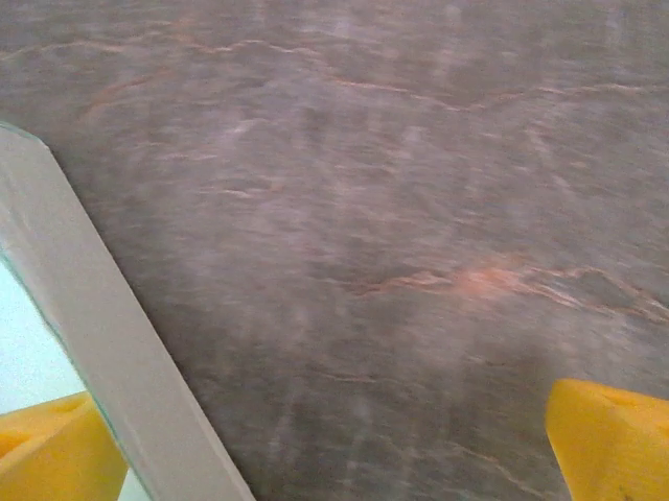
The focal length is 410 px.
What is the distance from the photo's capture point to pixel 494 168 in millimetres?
114

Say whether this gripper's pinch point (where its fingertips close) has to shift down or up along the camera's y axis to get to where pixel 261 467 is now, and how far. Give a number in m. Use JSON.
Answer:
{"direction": "down", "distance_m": 0.025}

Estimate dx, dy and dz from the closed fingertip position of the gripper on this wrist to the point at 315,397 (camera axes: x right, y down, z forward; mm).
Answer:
(-7, 6, 18)

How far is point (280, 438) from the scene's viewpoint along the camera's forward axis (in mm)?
111

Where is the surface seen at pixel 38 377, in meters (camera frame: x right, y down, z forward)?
(-0.082, 0.036, 0.111)

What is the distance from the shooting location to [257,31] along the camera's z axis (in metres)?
0.12

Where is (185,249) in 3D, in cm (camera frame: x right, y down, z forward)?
(-4.4, 0.1, 11.7)

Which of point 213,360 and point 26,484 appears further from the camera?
point 213,360

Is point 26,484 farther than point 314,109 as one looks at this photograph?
No

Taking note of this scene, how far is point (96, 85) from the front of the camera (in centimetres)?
12.2

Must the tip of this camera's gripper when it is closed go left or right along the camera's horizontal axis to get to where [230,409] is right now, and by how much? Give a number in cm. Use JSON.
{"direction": "left", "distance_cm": 3.0}

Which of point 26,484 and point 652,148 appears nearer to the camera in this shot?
point 26,484

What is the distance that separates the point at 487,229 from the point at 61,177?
0.12 metres

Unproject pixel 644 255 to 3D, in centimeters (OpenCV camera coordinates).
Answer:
(8.3, 0.2, 11.0)

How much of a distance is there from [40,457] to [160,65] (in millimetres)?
105

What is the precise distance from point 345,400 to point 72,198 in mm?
94

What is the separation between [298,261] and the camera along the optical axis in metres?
0.12

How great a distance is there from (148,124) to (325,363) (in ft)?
0.28

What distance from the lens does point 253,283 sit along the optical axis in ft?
0.38

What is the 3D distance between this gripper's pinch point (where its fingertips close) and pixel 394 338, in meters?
0.03

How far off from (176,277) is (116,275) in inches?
0.60

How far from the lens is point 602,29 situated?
0.378 feet

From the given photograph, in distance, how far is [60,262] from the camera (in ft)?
0.31

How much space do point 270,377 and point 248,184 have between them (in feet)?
0.18

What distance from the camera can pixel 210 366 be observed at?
114mm
